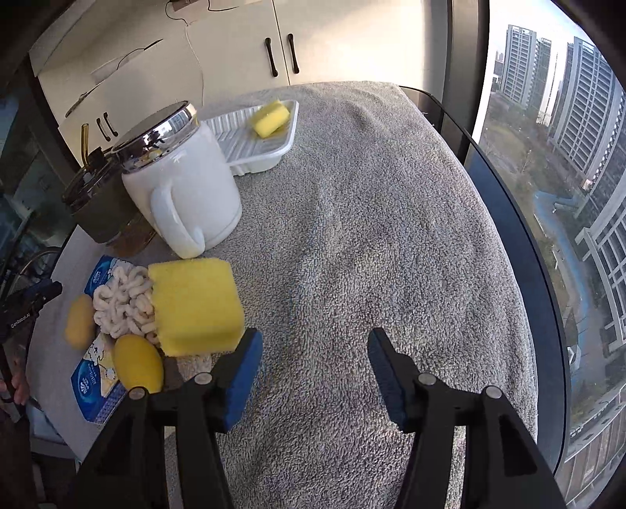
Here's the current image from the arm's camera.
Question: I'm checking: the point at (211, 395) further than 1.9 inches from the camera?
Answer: yep

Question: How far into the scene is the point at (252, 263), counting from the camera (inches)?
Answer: 7.3 inches

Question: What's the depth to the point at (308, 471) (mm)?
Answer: 104 millimeters

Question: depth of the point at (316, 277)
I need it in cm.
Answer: 17.2 centimeters

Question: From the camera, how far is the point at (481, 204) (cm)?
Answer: 19.2 centimeters

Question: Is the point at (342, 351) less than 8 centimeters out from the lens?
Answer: nope

